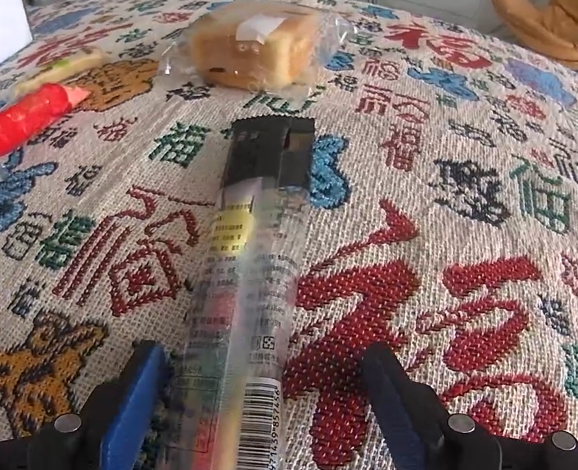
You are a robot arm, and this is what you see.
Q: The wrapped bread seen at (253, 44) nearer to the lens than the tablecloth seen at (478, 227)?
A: No.
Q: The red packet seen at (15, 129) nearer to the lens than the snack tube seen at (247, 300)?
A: No.
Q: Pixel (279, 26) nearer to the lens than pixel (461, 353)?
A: No.
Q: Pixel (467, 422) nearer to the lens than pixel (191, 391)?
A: Yes.
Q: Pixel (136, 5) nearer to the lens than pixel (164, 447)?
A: No.
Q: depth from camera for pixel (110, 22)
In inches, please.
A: 14.7
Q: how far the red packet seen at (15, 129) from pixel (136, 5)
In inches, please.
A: 14.9
